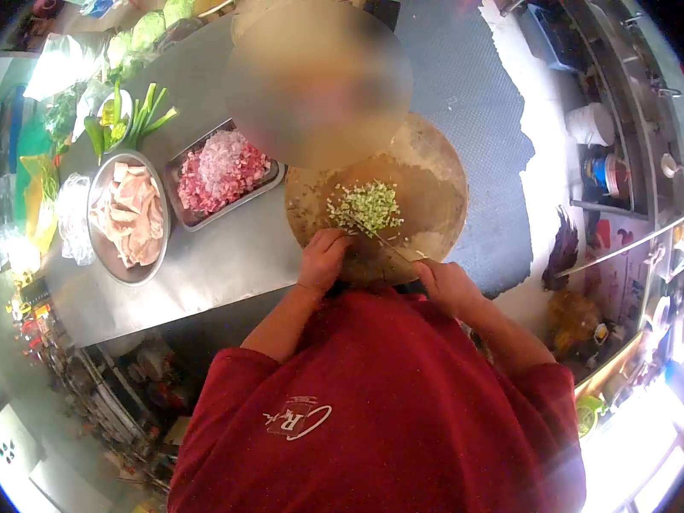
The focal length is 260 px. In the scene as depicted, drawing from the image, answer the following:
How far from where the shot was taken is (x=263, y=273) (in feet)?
2.118

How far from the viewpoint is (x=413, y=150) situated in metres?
0.464

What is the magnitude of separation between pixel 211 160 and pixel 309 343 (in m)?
0.414

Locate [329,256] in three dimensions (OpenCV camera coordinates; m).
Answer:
(-0.022, 0.000, 0.460)

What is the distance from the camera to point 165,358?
4.655 ft

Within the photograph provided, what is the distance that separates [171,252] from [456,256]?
131.7 cm

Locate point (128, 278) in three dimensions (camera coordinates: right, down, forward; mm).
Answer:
(-605, 55, 557)

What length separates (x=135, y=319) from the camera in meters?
0.697

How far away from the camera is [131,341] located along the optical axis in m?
1.438

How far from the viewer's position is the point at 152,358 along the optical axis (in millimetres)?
1406

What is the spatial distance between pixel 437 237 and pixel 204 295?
61.2cm

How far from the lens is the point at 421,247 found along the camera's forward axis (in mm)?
512

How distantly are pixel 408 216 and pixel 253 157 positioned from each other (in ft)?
1.158

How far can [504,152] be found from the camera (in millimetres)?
1181

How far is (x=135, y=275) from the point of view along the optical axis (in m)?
0.564

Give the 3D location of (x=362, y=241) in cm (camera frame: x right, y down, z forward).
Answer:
(4.0, -2.9, 52.0)
